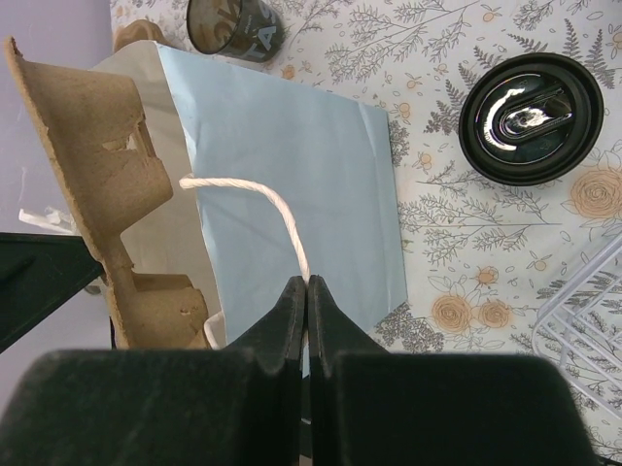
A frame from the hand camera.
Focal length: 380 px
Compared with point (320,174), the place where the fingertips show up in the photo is lower.
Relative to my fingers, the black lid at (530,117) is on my right.
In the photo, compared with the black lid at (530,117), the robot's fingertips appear lower.
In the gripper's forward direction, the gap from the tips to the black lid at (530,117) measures 14.4 centimeters.
